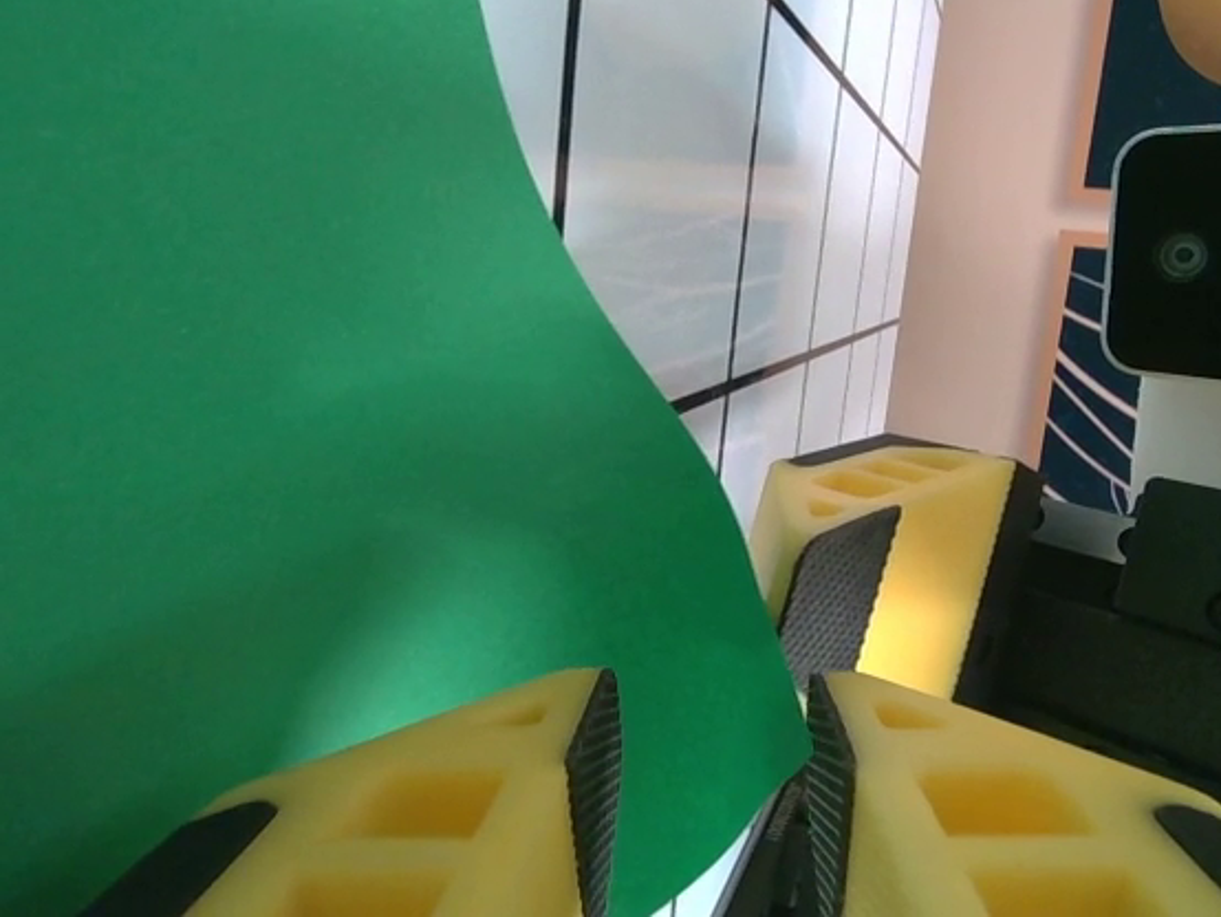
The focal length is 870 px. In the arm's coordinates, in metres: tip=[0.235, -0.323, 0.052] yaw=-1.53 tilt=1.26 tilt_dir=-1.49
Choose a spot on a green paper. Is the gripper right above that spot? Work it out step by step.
Green paper: at (344, 475)
Where the gripper would land: (447, 645)
Gap right in the picture ≈ -0.006 m
Gap up in the picture ≈ 0.025 m
Picture right, in the arm's axes = (cos(yaw), sin(yaw)) = (cos(-1.53), sin(-1.53)) = (0.041, -0.999)
Picture up, in the arm's axes = (-sin(yaw), cos(yaw)) = (0.999, 0.041)
Move = gap right × picture right + gap up × picture up = -0.006 × (0.041, -0.999) + 0.025 × (0.999, 0.041) = (0.025, 0.007) m
Target = tip + move = (0.235, -0.323) + (0.025, 0.007) = (0.260, -0.316) m
Length of the move = √(0.025² + 0.007²) = 0.026 m
Lined up (within 0.02 m)? 0.026 ≥ 0.02, so no
